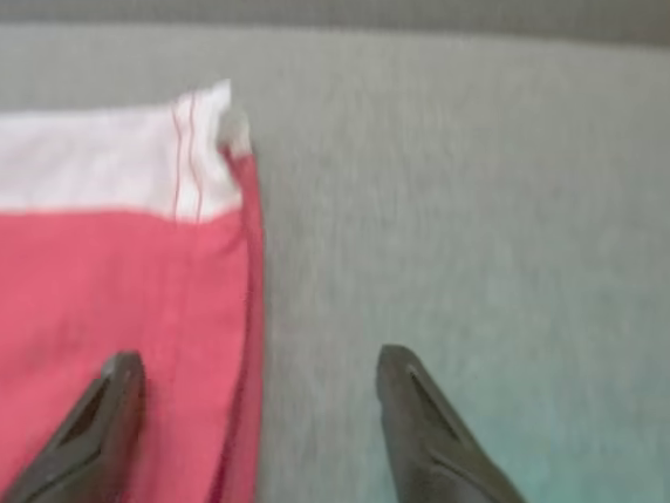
The estimated depth of the surface at (x=315, y=382) from the camera is four inches.
Between the surface at (x=549, y=61) and the surface at (x=501, y=396), the lens is nearest to the surface at (x=501, y=396).
The surface at (x=643, y=387) is at a depth of five inches.
Looking at the surface at (x=629, y=307) and the surface at (x=559, y=208), the camera sits closer to the surface at (x=629, y=307).
The surface at (x=315, y=382) lies at a distance from the surface at (x=629, y=307) of about three inches.
The surface at (x=326, y=395) is at a depth of four inches.
